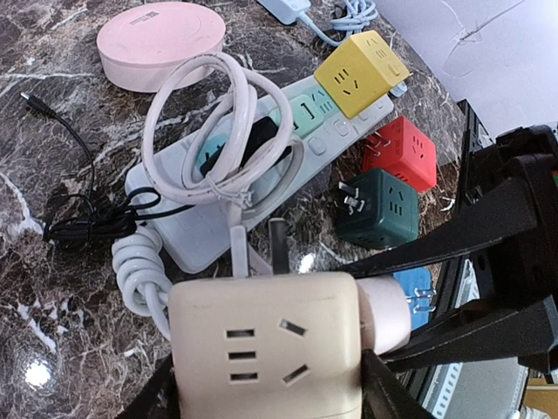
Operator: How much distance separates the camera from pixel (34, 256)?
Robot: Around 15.2 cm.
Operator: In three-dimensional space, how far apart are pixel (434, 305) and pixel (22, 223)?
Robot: Around 42.1 cm.
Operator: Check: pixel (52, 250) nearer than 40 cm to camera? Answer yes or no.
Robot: Yes.
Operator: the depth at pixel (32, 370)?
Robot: Around 13.1 cm.
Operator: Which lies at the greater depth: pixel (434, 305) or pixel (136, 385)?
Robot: Pixel (434, 305).
